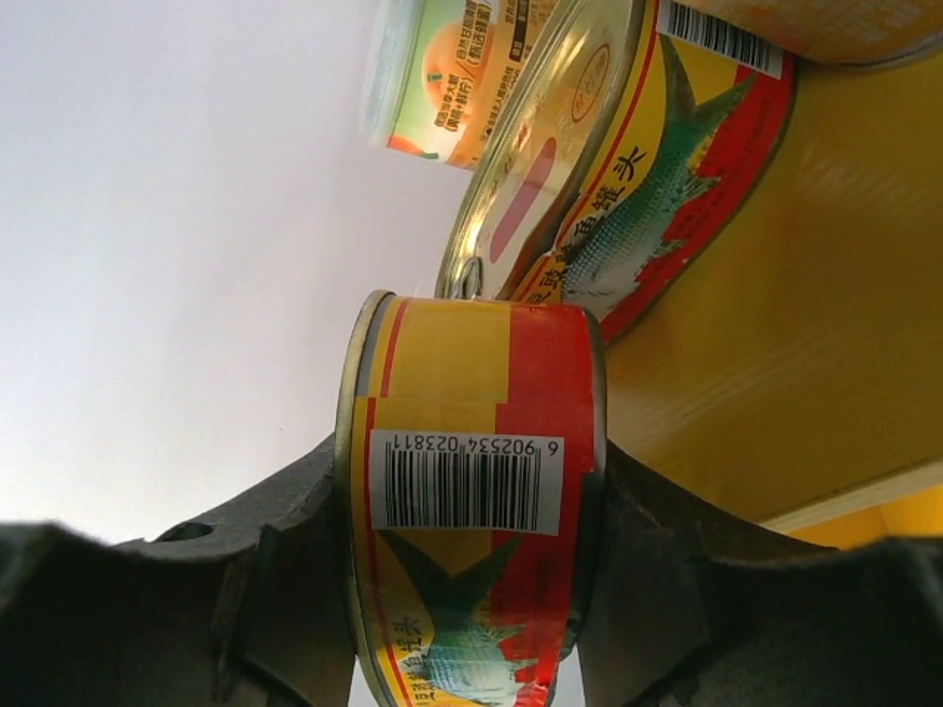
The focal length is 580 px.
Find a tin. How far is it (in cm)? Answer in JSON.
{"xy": [643, 125], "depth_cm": 12.0}
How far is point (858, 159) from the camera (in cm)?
11.0
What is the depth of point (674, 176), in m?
0.128
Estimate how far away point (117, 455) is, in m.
0.583
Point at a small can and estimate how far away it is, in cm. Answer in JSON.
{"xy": [469, 442], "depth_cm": 9.1}
